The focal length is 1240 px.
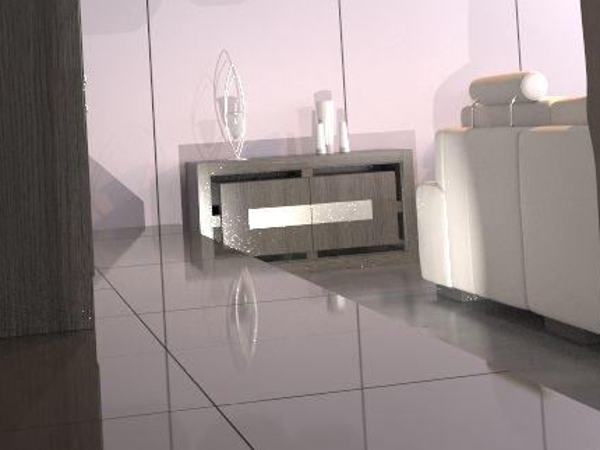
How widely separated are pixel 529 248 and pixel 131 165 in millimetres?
2671

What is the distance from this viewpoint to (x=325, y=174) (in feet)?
19.9

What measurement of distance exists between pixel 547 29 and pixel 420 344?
460cm

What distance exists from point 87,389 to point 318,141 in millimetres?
4009

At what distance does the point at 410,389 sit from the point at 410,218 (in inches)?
162

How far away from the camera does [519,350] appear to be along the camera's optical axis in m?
3.81

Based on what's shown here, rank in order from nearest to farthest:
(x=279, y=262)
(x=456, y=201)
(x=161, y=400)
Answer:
1. (x=161, y=400)
2. (x=456, y=201)
3. (x=279, y=262)

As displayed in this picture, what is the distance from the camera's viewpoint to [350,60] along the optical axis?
639cm

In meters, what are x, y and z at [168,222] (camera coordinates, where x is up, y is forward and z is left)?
(0.02, 6.21, 0.66)

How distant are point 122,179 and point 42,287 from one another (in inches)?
134

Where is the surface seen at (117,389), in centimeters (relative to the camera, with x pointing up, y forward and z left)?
(-28, 215, 31)

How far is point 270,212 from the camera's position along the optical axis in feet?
19.3

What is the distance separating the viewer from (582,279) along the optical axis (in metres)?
3.67

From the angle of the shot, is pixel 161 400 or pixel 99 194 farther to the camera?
pixel 99 194

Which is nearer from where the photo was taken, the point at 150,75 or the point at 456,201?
the point at 456,201

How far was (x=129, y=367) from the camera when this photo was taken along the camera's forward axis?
7.68 ft

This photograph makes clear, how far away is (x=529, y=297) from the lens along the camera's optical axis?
406 cm

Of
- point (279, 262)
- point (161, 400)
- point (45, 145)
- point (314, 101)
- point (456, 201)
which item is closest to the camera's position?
point (161, 400)

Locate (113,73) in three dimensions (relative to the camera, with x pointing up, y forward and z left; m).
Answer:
(0.75, 6.09, 0.92)

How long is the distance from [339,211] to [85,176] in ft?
10.7

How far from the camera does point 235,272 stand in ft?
12.1

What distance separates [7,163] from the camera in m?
2.74

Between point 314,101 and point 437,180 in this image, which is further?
point 314,101
